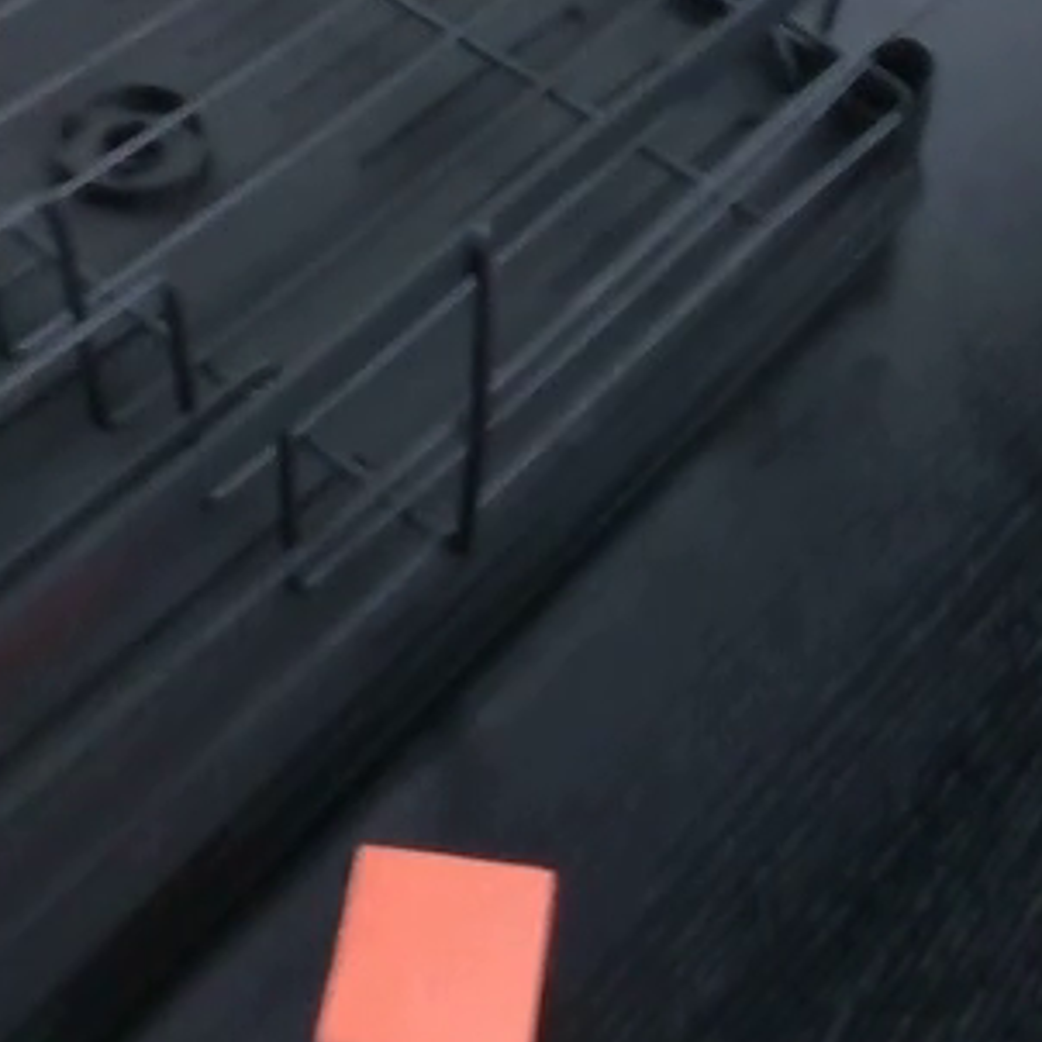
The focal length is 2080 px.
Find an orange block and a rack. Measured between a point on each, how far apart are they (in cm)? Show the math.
Orange block: at (439, 957), depth ≈ 37.7 cm
Rack: at (484, 94), depth ≈ 58.8 cm
Offset in the image plane ≈ 17.3 cm
Depth offset = 58.8 - 37.7 = 21.1 cm
Straight-line distance = √(offset in the image plane² + depth offset²) = √(17.3² + 21.1²) = 27.3 cm
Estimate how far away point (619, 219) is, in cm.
55.7
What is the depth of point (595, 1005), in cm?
41.0
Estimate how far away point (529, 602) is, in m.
0.48
